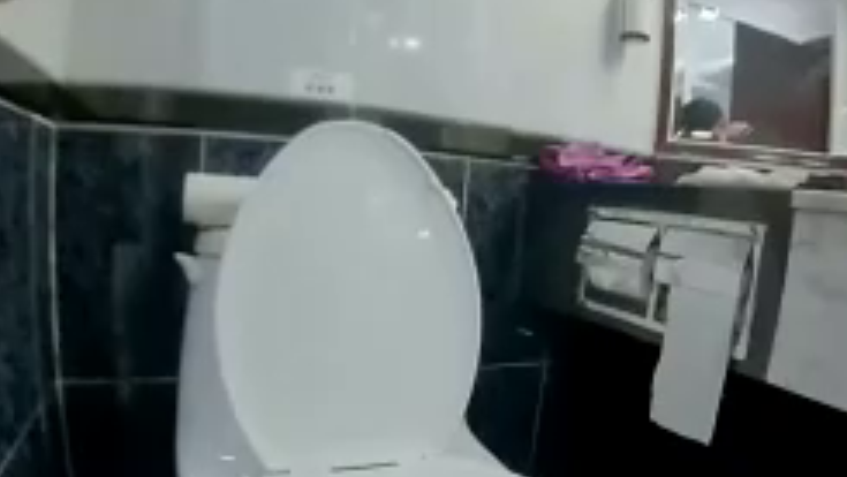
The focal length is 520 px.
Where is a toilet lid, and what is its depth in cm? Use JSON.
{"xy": [350, 271], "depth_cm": 66.8}
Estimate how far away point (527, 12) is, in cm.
92.1
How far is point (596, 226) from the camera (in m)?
0.810
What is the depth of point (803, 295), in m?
0.493
